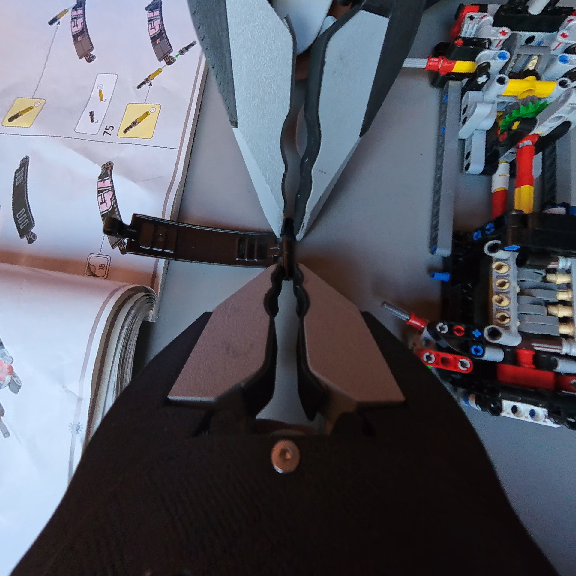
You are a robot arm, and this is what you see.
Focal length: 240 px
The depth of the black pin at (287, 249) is 15 cm.
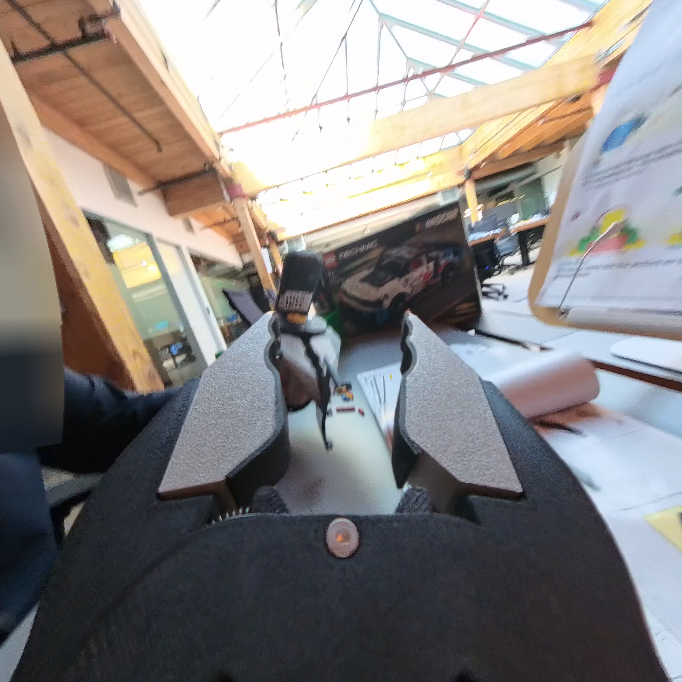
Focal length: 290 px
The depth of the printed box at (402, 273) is 74 cm.
